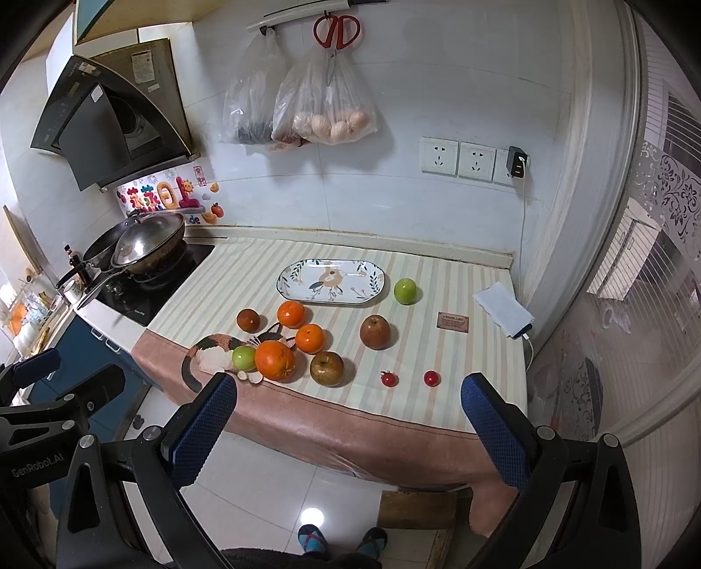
- How far back from the lens is the patterned plate seen at [329, 281]? A rough figure will do.
- About 703mm
- Measure longest side of the patterned plate seen at [329, 281]. A rough figure will do.
- About 277mm
- Distance from the green fruit seen at [405, 289] to the patterned plate seen at [329, 281]? A rough figure will do.
- About 205mm
